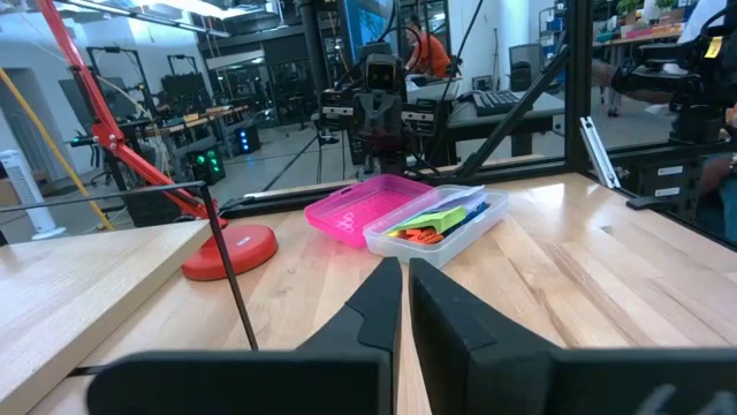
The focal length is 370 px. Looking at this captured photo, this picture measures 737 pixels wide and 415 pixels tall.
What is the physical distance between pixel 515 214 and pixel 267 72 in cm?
490.1

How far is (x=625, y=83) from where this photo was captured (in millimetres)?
886

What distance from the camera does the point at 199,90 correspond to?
4801mm

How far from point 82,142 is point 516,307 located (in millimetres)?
5027

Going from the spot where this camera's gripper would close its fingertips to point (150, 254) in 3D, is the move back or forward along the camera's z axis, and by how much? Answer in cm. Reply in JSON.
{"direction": "forward", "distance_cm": 15.0}

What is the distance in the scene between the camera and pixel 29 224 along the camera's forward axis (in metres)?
3.85

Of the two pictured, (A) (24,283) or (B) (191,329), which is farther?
(B) (191,329)

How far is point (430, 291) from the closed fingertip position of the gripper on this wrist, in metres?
0.03

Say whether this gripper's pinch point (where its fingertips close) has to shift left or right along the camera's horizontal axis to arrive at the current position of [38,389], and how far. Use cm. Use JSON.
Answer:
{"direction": "left", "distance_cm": 15.0}

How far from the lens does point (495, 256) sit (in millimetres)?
473

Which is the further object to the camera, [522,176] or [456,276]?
[522,176]

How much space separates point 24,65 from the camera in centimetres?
445.6

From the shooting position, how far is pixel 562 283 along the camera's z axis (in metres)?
0.40

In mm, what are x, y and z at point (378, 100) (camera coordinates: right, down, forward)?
(11, -162, 550)

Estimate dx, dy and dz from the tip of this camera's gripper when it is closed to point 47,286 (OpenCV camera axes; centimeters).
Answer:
(-21.3, 2.8, 12.2)

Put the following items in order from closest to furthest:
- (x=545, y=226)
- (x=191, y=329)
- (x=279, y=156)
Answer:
(x=191, y=329), (x=545, y=226), (x=279, y=156)

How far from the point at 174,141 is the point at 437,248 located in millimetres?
4923

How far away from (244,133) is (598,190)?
4.87 m

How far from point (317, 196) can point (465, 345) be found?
2.433 feet

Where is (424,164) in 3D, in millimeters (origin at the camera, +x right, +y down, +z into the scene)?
(113, -98, 792)

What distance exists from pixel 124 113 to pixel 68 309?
15.781 ft

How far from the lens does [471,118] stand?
114.2cm

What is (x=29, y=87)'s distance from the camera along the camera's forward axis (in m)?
4.51

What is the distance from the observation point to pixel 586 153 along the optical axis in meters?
0.71

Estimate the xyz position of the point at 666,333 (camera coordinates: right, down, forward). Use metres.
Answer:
(0.247, 0.103, 0.309)

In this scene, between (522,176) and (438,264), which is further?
(522,176)

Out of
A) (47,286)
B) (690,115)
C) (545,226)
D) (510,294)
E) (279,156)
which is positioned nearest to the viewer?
(47,286)
